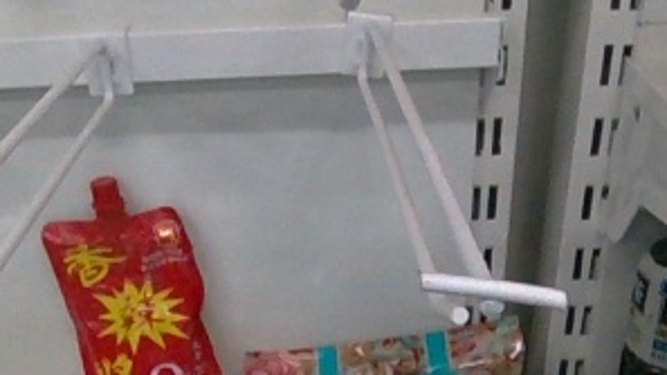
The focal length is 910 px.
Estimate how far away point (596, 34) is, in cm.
56.3
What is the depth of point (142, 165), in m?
0.570
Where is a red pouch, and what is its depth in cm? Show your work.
Position in the image: (129, 275)
Opposite edges: (72, 319), (200, 279)
Apparent span = sqrt((200 - 72)^2 + (319 - 279)^2) = 134 px
Actual span: about 9.0 cm
Depth = focal length * actual span / apparent span = 910 * 9.0 / 134 = 61.1 cm
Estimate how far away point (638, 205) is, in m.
0.557
